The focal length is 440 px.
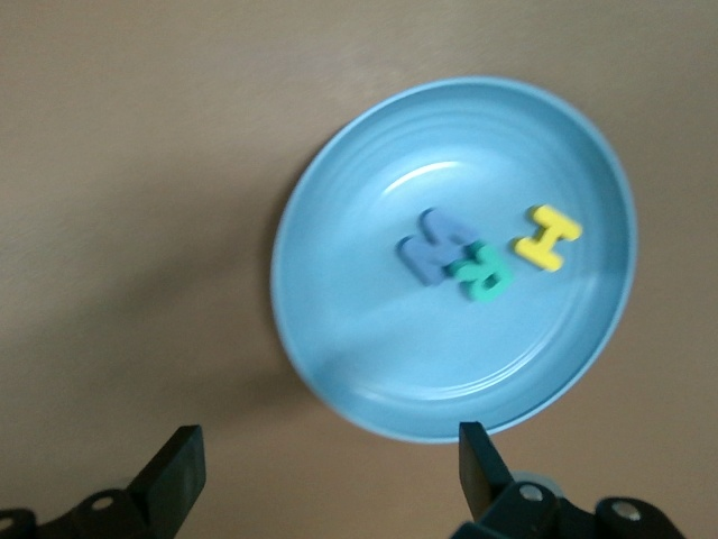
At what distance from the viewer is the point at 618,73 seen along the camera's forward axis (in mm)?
238

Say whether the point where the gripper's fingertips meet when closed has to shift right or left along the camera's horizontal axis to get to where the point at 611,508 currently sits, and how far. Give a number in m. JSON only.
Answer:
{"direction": "right", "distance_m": 0.067}

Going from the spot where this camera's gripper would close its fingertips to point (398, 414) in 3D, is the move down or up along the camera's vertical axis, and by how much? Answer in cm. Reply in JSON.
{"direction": "down", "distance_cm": 2.4}

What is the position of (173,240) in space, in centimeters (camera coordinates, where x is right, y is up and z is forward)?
(-9.8, 1.6, 22.5)

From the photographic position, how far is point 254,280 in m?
0.236

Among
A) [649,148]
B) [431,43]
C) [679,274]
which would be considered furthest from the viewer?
[679,274]

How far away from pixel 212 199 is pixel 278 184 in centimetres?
3.5

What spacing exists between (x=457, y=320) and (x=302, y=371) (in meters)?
0.095

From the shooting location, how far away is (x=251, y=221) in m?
0.228

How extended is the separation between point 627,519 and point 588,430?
23.7cm

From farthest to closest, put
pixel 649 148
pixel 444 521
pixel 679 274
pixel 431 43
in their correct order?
pixel 444 521 > pixel 679 274 > pixel 649 148 > pixel 431 43

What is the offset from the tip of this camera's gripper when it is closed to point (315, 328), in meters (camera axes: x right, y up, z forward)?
(-0.014, 0.029, 0.072)

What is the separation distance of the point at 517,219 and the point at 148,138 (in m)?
0.200

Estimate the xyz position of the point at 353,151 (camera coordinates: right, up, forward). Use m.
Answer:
(-0.004, 0.059, 0.215)

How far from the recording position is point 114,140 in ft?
0.686

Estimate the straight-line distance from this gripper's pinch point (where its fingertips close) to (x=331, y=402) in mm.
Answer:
71

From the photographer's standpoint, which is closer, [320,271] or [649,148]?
[320,271]

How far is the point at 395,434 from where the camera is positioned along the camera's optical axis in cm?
24.5

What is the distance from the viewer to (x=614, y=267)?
0.809 ft

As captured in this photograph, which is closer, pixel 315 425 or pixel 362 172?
pixel 362 172

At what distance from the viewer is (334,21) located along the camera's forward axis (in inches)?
8.30

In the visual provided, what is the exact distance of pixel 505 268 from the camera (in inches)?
9.50

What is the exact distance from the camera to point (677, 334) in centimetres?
28.9

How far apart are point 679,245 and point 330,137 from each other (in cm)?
22.8

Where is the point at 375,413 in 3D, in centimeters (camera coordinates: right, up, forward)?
(0.8, -8.1, 24.7)

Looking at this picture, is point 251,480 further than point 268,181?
Yes

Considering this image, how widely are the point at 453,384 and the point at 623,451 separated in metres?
0.152
